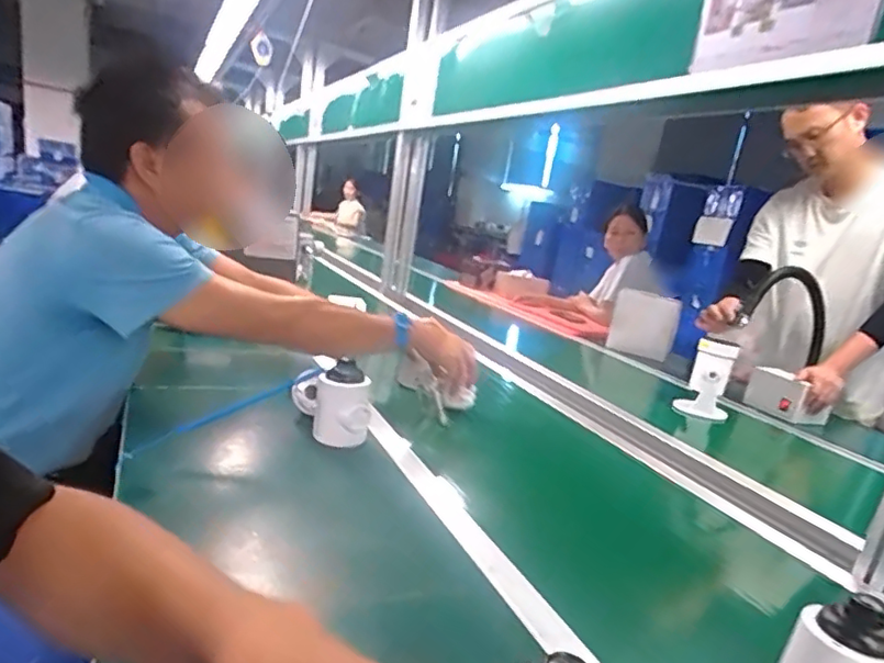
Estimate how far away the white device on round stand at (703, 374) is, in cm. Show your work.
Edges: (715, 338), (697, 418)
True size ≈ 18.9 cm
Size in the image = sqrt((715 - 697)^2 + (418 - 338)^2) = 82 px
Focal length ≈ 620 px
Depth = focal length * true size / size in the image = 620 * 18.9 / 82 = 142.9 cm
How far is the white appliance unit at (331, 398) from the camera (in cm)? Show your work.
Edges: (340, 359), (340, 448)
True size ≈ 13.7 cm
Size in the image = 448 - 359 = 89 px
Depth = focal length * true size / size in the image = 620 * 13.7 / 89 = 95.4 cm
